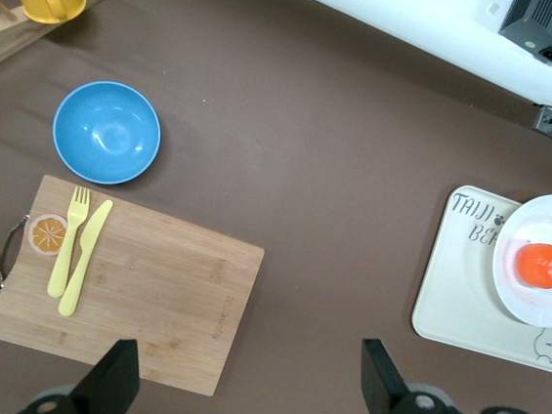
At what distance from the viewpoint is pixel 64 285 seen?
0.530 m

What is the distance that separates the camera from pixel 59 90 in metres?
0.537

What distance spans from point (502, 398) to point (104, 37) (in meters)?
0.889

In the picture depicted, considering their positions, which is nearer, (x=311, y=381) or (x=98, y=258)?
(x=98, y=258)

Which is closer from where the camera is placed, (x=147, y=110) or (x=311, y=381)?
(x=147, y=110)

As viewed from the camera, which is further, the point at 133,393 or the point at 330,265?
the point at 330,265

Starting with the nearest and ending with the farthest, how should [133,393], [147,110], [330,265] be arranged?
[133,393] < [147,110] < [330,265]

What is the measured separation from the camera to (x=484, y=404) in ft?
2.181

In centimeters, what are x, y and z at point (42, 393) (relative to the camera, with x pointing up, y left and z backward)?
(-27.1, 33.9, -54.6)

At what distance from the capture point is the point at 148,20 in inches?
21.82

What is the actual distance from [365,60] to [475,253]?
37.8 centimetres

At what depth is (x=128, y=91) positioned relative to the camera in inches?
20.00

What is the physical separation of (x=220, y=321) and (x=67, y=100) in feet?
1.225

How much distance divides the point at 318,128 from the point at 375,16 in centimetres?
21.5

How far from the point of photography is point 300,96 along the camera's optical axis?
1.953 ft

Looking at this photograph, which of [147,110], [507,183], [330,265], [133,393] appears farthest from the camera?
[507,183]

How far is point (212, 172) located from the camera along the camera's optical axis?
57.7 centimetres

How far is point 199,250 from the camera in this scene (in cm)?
56.3

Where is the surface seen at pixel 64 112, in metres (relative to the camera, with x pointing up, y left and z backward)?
(0.124, 0.278, -0.493)

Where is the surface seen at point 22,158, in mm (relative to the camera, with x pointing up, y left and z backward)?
(69, 360, -532)

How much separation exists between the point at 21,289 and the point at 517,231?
2.580ft

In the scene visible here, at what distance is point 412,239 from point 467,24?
15.12 inches

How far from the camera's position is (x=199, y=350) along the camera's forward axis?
568 millimetres
